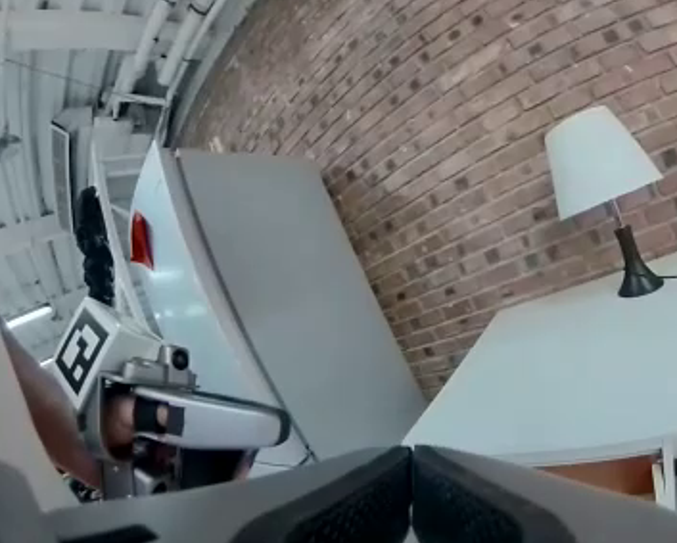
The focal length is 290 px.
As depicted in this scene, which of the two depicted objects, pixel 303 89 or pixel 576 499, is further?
pixel 303 89

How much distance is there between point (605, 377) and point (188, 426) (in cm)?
44.8

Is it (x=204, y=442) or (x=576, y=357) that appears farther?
(x=576, y=357)

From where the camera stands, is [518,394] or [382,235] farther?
[382,235]

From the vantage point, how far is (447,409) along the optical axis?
417 millimetres

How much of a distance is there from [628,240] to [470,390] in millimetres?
438

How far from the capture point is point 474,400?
15.80 inches

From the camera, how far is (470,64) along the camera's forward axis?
0.723 meters

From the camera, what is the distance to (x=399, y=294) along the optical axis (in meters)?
1.057

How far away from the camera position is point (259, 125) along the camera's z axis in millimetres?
1410

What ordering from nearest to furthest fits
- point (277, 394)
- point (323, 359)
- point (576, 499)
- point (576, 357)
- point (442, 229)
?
point (576, 499)
point (576, 357)
point (277, 394)
point (323, 359)
point (442, 229)

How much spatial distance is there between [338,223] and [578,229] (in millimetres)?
790

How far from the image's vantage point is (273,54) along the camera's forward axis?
1268 mm

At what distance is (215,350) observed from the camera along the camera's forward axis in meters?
0.700

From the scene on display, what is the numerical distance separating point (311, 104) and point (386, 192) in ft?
1.716

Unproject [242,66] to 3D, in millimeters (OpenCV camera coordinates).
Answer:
(-550, -1079, 1439)

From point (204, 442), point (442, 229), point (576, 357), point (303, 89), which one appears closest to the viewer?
point (204, 442)

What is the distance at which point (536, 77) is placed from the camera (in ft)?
2.001

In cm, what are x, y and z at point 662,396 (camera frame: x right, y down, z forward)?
(32.9, 12.3, 16.3)

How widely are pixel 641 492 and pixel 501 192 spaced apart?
2.574ft

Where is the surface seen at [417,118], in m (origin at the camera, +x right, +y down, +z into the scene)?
(0.231, -0.502, 0.875)

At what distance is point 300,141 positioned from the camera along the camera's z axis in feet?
4.085

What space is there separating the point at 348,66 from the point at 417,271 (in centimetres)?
81.3
